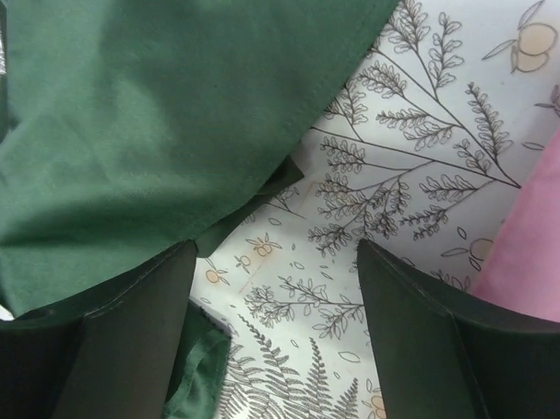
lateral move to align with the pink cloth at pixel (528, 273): right 0.07 metres
